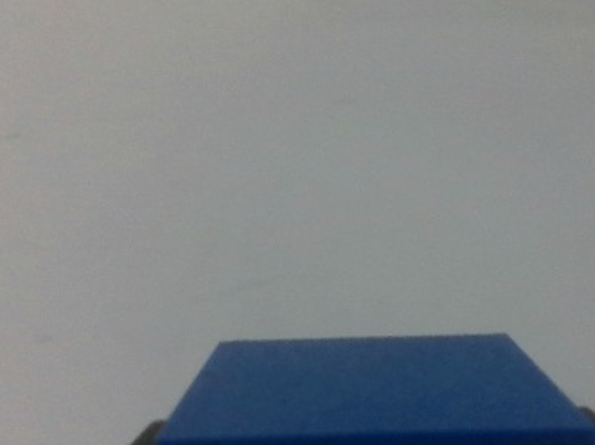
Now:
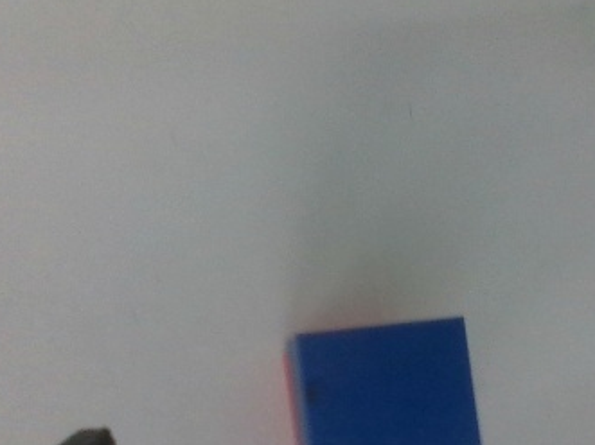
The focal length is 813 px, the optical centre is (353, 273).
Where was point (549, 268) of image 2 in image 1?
out of view
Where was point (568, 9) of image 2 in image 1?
out of view
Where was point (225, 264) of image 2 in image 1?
out of view
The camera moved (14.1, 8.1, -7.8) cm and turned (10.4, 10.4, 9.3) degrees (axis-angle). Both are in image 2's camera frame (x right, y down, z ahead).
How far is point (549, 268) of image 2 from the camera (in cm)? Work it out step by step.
Match in image 1: out of view, so can't triangulate
Estimated depth ≈ 38.5 cm
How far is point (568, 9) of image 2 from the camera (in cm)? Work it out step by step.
Match in image 1: out of view, so can't triangulate
Estimated depth ≈ 41.1 cm
